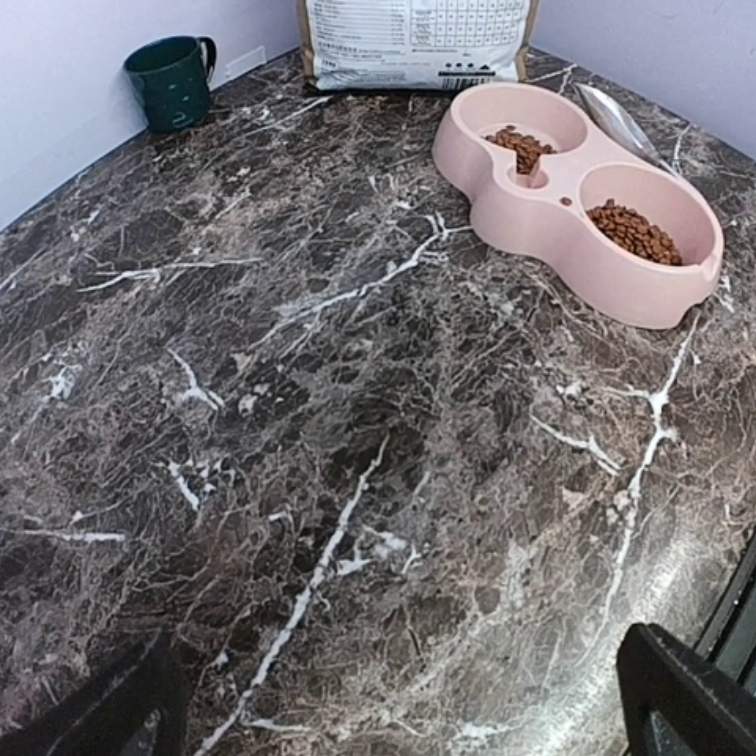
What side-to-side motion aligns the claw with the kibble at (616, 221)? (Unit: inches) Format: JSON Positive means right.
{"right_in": 7.2}
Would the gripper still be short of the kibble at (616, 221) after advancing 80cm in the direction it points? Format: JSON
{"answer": false}
